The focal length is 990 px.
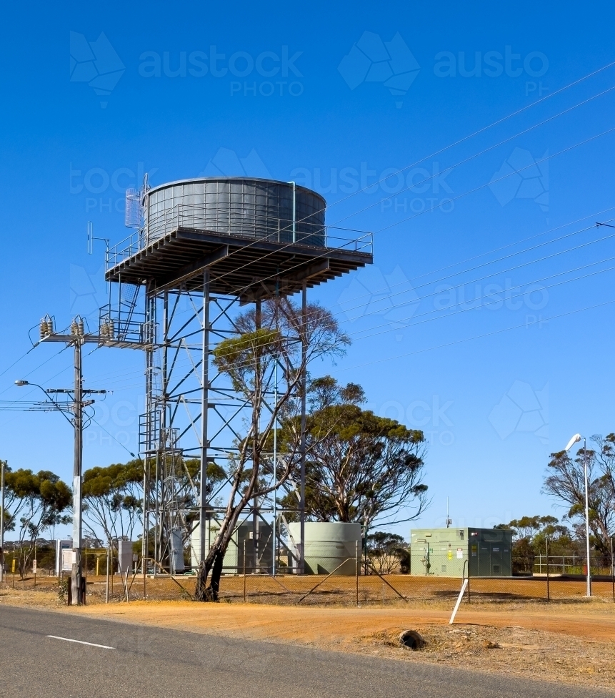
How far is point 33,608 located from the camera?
31.2m

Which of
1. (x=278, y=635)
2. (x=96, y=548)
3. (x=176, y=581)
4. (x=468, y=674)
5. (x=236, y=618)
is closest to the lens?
(x=468, y=674)

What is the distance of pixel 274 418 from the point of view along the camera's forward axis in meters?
37.0

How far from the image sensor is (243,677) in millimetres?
12817

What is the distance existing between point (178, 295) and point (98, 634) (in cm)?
3135

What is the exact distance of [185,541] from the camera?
161ft

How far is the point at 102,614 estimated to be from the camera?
2694cm

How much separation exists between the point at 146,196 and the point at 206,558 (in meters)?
20.4

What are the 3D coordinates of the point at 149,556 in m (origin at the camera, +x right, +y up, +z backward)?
(-8.76, -11.52, -54.80)

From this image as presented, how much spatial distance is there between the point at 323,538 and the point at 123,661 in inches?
1486

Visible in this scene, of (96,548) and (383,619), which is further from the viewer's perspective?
(96,548)

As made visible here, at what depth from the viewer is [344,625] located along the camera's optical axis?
21840 millimetres

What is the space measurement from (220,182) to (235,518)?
17.6 m

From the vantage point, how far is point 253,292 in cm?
4967

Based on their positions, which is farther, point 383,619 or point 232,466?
point 232,466

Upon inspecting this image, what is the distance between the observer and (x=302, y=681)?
1268 cm

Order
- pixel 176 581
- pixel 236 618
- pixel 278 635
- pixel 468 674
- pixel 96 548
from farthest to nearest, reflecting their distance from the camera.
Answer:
1. pixel 96 548
2. pixel 176 581
3. pixel 236 618
4. pixel 278 635
5. pixel 468 674

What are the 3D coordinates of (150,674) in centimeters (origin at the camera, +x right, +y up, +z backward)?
(-205, -425, -1290)

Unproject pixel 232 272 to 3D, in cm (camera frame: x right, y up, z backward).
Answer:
(-354, 359, -4664)

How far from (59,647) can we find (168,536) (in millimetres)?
33600

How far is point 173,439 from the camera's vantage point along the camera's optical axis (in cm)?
4837

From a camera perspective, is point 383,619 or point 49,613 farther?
point 49,613

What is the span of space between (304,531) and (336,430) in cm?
1746
